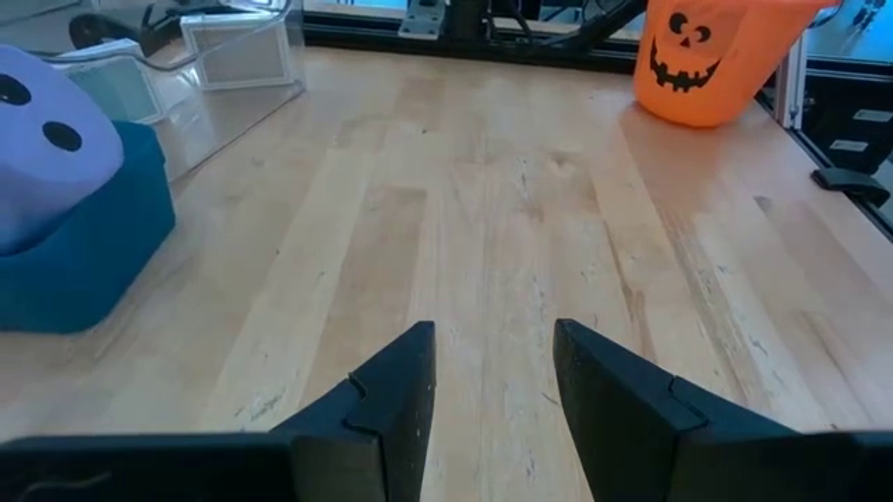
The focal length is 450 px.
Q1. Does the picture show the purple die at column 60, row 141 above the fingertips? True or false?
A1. true

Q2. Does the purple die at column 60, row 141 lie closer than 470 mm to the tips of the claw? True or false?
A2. true

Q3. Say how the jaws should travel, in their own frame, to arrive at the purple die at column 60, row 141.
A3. 206 mm left, then 33 mm up, then 134 mm forward

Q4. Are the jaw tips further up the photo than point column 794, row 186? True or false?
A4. false

